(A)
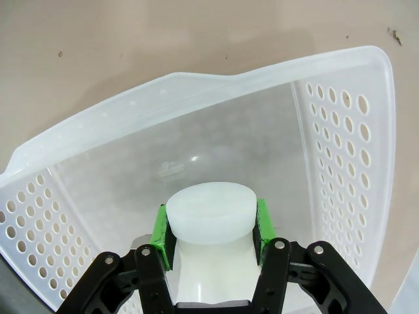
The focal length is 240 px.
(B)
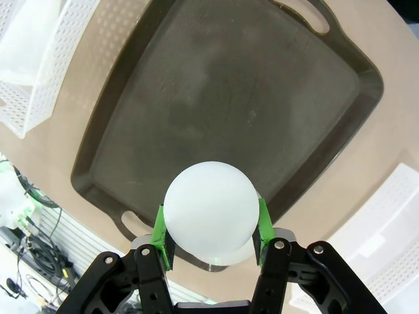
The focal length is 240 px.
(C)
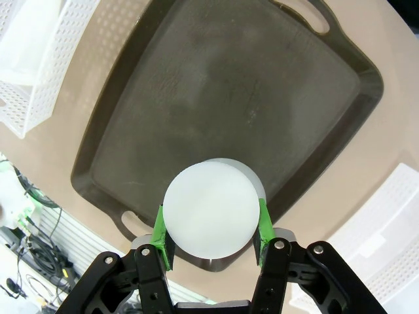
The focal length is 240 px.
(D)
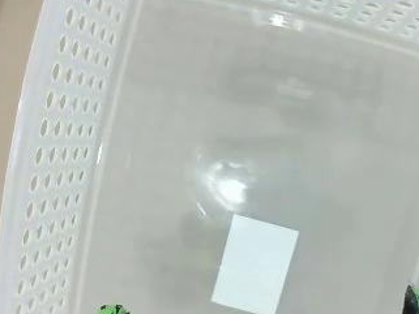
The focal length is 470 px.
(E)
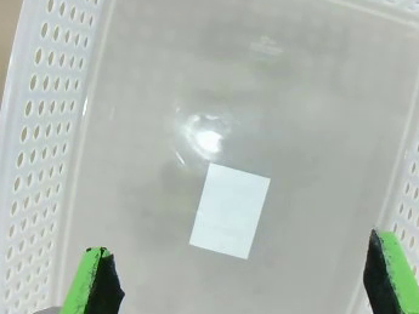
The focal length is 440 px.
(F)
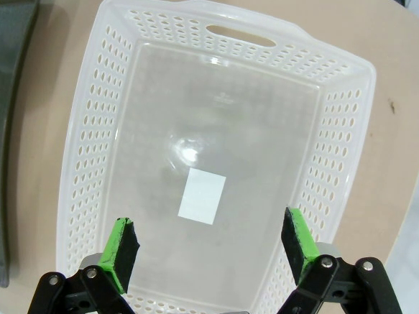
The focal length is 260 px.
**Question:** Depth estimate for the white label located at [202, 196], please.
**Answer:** Approximately 25.4 centimetres

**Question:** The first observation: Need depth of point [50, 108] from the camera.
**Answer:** Approximately 13.7 centimetres

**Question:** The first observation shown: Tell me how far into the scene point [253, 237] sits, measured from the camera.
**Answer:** Approximately 12.9 centimetres

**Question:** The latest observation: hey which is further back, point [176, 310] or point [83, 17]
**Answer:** Point [176, 310]

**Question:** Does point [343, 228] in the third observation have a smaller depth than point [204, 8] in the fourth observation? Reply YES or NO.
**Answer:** NO

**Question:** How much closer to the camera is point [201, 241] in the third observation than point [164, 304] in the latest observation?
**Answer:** 15.1 centimetres

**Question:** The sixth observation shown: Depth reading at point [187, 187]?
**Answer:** Approximately 25.3 centimetres

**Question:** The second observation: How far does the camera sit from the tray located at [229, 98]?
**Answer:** Approximately 28.0 centimetres

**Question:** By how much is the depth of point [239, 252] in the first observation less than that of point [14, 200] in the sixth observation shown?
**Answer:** 13.1 centimetres

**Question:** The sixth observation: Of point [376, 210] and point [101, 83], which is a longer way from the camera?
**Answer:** Point [376, 210]

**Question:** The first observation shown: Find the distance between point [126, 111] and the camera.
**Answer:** Approximately 6.9 centimetres

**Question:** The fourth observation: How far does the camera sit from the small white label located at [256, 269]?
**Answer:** Approximately 24.9 centimetres

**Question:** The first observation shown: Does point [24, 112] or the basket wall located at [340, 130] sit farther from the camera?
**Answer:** Point [24, 112]

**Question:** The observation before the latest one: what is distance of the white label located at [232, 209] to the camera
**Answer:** Approximately 25.4 centimetres

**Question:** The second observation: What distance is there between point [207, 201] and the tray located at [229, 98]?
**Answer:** Approximately 18.7 centimetres

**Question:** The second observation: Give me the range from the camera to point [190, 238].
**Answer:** Approximately 11.8 centimetres

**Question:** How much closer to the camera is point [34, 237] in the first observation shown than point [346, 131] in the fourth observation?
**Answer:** 11.3 centimetres

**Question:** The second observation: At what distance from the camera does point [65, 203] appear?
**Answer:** Approximately 39.0 centimetres

